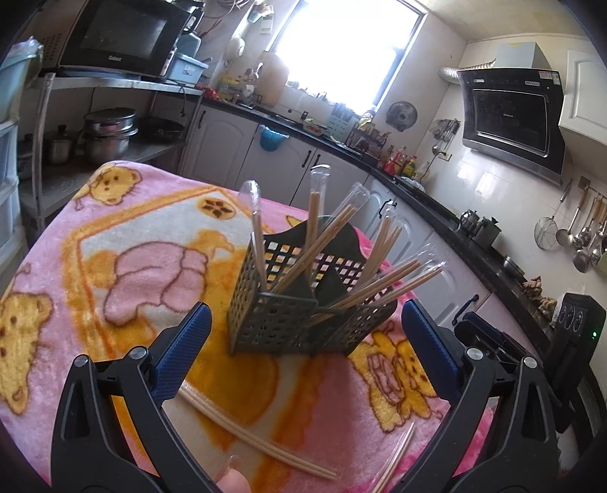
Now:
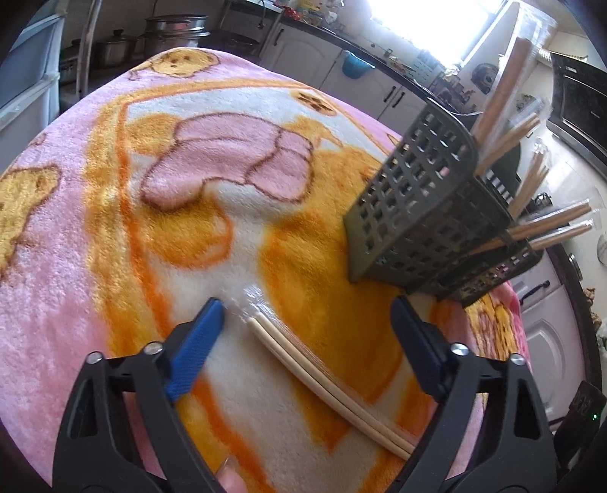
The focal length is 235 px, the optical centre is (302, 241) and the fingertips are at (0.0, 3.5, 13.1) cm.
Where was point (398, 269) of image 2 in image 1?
[258, 343]
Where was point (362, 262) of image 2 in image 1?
[232, 343]
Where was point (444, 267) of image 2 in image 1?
[292, 337]
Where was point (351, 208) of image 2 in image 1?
[229, 307]
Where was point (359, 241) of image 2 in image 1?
[231, 329]
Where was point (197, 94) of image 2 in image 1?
[125, 225]
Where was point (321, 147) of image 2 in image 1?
[214, 258]
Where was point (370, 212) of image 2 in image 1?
[233, 311]
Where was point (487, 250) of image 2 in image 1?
[322, 321]
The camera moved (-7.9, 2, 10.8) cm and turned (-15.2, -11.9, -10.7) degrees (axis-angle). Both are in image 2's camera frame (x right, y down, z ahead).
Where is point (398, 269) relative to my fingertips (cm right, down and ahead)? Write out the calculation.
Same point in image 1: (258, 343)
Lens distortion: too large to triangulate
Depth by eye ≈ 15.5 cm
Right of the camera ≈ 6.8 cm
Down from the camera ≈ 1.9 cm
From the fingertips = (right, down, depth) - fingertips = (6.8, 1.9, 15.5) - (0.0, 3.5, 13.1) = (6.8, -1.6, 2.4) cm
If I closed now, would that point be between the fingertips? no
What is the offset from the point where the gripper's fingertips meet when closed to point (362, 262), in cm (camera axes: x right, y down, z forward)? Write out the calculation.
Same point in image 1: (232, 343)
Lens distortion: too large to triangulate
Depth by eye ≈ 15.3 cm
Right of the camera = (x - centre x) × depth / focal length = (362 - 302) × 15.3 / 235 = 3.9 cm
Down from the camera = (y - centre y) × depth / focal length = (262 - 241) × 15.3 / 235 = 1.4 cm
From the fingertips = (right, down, depth) - fingertips = (3.9, 1.4, 15.3) - (0.0, 3.5, 13.1) = (3.9, -2.1, 2.2) cm
If I closed now, would that point be between the fingertips? no
